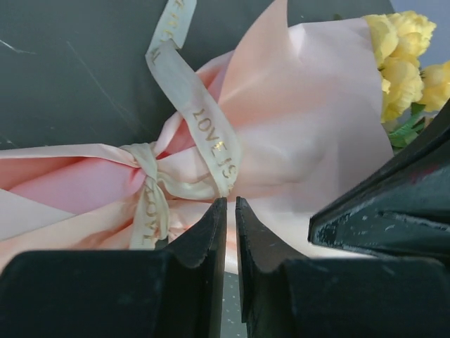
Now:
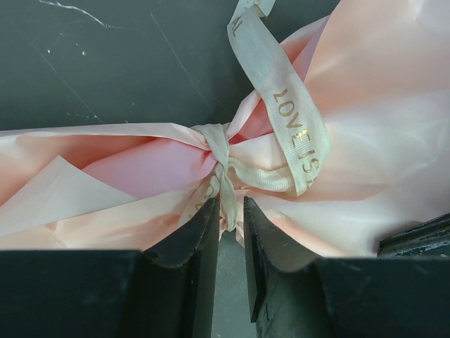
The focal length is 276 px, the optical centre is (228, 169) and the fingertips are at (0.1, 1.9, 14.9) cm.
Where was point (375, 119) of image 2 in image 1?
[276, 131]
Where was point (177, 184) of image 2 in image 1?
[111, 200]
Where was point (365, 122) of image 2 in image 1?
[267, 133]
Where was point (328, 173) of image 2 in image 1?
[243, 176]
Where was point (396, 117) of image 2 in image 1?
[292, 129]
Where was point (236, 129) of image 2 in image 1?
[162, 147]
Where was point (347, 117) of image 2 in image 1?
[253, 130]
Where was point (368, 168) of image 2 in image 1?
[273, 170]
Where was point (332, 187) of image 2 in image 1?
[248, 188]
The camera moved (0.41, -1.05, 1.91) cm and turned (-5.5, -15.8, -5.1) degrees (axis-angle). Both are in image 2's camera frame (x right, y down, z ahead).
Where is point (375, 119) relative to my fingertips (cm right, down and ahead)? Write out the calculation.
In image 1: (276, 131)
Lens distortion: small
With the camera's turn undone = (276, 131) rotated by (5.5, 15.8, 5.1) degrees = (367, 107)
Shift in y = 107 - 119 = -12 px
Pixels from centre = 107 - 169 = -62 px
Depth = (focal length × move down - pixels from centre × move ahead) / shift = (276 × (-1.05) - (-62) × 1.91) / (-12) = (-289.8 - (-118.42)) / (-12) = -171.38 / (-12) = 14.3 cm
Right of the camera = (x - centre x) × depth / focal length = (375 - 228) × 14.3 / 276 = 7.6 cm
Down from the camera = (y - centre y) × depth / focal length = (119 - 169) × 14.3 / 276 = -2.6 cm
Offset = (right, down, depth) - fingertips = (7.6, -2.6, 14.3) - (0.1, 1.9, 14.9) = (7.5, -4.5, -0.6) cm
If I closed now, would that point be between the fingertips? no
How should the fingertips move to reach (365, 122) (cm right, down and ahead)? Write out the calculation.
In image 1: (267, 133)
Lens distortion: small
With the camera's turn undone = (267, 133) rotated by (5.5, 15.8, 5.1) degrees = (356, 109)
Shift in y = 109 - 122 = -13 px
Pixels from centre = 109 - 169 = -60 px
Depth = (focal length × move down - pixels from centre × move ahead) / shift = (276 × (-1.05) - (-60) × 1.91) / (-13) = (-289.8 - (-114.6)) / (-13) = -175.2 / (-13) = 13.5 cm
Right of the camera = (x - centre x) × depth / focal length = (365 - 228) × 13.5 / 276 = 6.7 cm
Down from the camera = (y - centre y) × depth / focal length = (122 - 169) × 13.5 / 276 = -2.3 cm
Offset = (right, down, depth) - fingertips = (6.7, -2.3, 13.5) - (0.1, 1.9, 14.9) = (6.6, -4.2, -1.4) cm
If I closed now, would that point be between the fingertips? no
